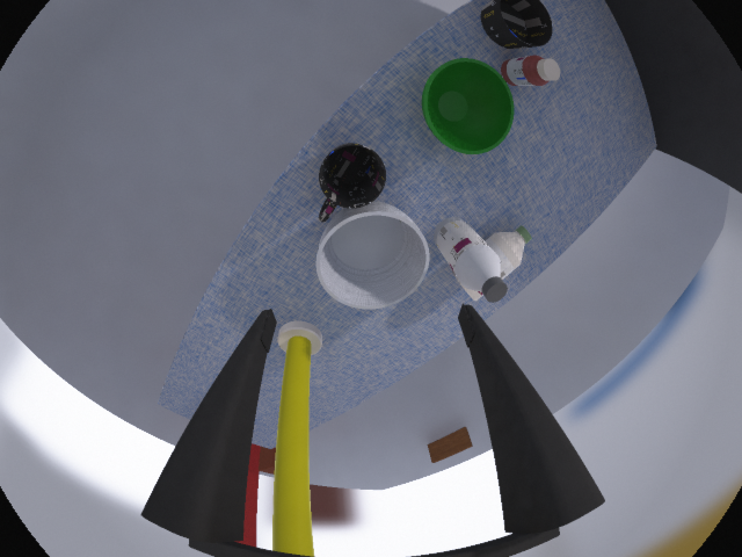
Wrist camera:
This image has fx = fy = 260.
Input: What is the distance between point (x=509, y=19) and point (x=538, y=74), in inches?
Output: 4.9
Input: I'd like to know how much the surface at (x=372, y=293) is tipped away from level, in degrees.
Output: 84
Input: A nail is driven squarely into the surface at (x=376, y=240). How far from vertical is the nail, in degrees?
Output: 0
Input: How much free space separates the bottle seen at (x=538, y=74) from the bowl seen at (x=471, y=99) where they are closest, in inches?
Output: 1.5
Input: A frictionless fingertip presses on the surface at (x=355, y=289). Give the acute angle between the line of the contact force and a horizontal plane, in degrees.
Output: 7
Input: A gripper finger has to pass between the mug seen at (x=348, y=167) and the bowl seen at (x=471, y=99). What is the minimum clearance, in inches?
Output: 2.8
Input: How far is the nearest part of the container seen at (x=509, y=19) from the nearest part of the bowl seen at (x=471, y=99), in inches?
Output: 2.6
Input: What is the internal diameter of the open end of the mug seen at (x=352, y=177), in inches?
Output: 2.7
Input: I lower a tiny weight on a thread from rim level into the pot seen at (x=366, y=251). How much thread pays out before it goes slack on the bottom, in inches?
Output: 3.1
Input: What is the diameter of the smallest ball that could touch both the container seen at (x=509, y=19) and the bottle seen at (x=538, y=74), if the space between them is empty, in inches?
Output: 0.6
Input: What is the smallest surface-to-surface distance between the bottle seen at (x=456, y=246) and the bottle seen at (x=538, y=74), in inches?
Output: 9.2
